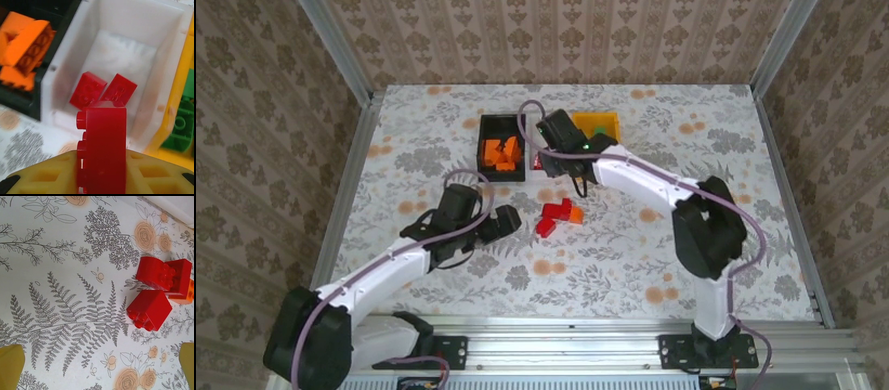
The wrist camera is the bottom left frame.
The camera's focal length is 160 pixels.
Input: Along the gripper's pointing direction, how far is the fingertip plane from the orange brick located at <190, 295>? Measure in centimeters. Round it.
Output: 12 centimeters
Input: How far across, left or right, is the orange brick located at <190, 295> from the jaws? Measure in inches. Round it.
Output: right: 5 inches
